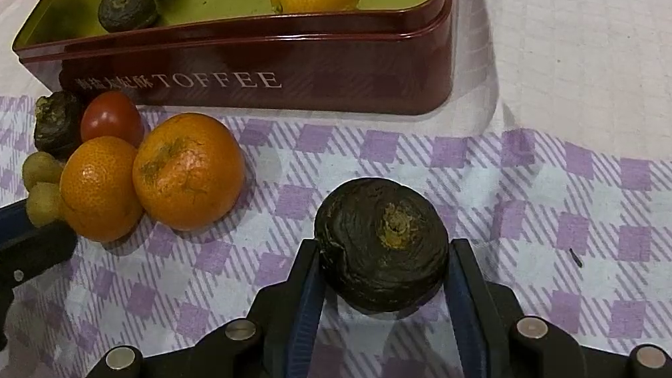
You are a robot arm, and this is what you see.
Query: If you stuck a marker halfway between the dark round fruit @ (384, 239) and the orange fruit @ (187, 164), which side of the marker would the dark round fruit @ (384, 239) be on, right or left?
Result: right
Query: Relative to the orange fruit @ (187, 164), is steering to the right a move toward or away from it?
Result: away from
